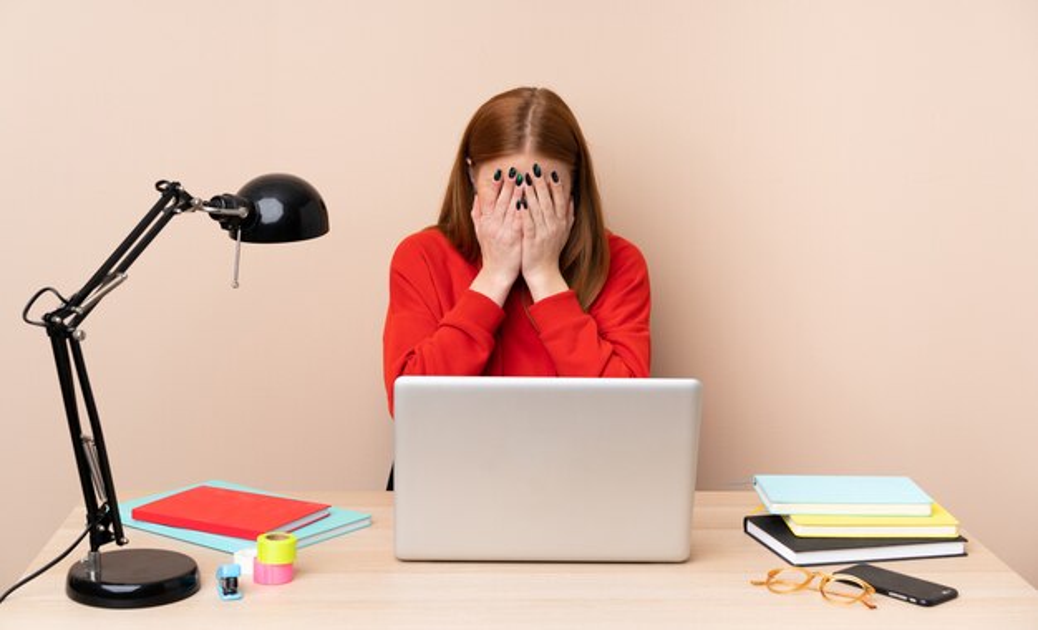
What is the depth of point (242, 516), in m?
1.508
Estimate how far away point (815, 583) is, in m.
1.302
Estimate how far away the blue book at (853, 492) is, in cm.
149.0
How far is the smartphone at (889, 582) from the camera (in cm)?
129.2
